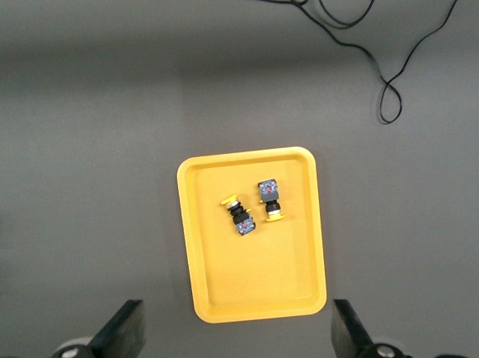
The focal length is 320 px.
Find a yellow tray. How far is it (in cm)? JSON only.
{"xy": [264, 273], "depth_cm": 65.7}
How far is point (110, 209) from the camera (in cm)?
65.5
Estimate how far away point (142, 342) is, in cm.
15.0
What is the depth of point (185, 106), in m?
0.63
